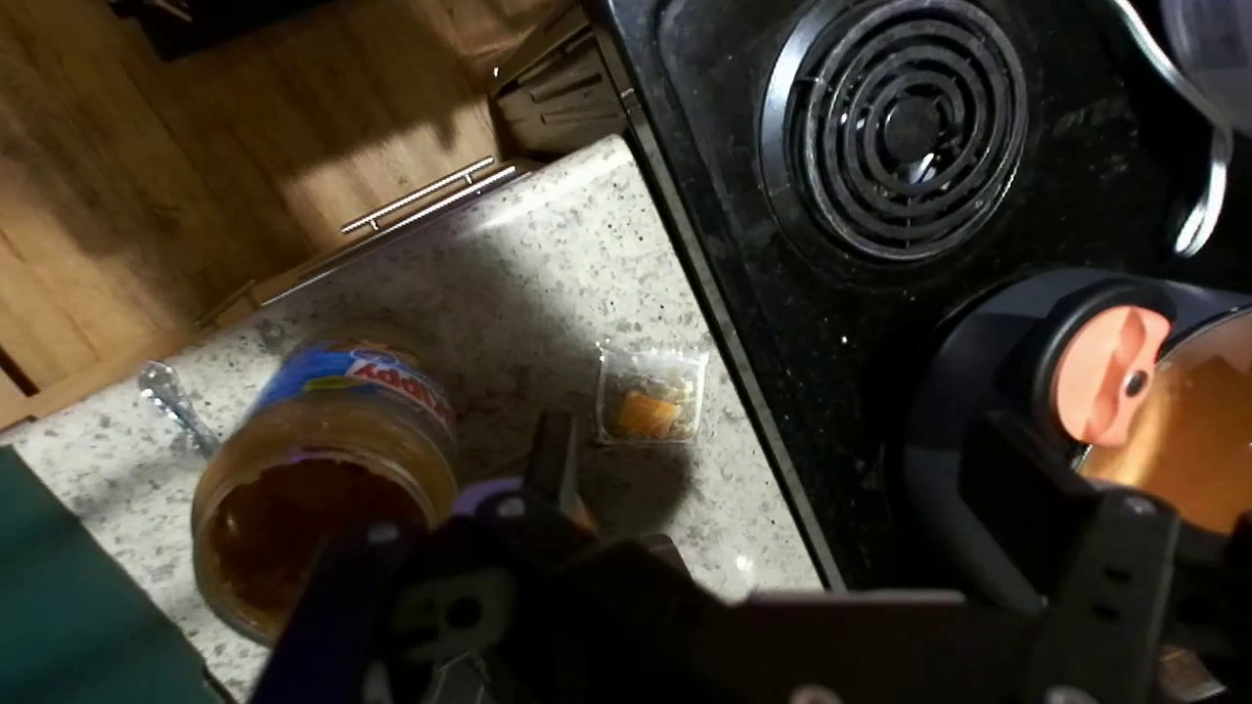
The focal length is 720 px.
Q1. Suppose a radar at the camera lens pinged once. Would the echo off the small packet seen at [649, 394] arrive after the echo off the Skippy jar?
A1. yes

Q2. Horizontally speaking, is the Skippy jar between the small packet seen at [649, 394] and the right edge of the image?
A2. no

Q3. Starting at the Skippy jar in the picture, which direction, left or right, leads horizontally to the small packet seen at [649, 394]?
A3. right

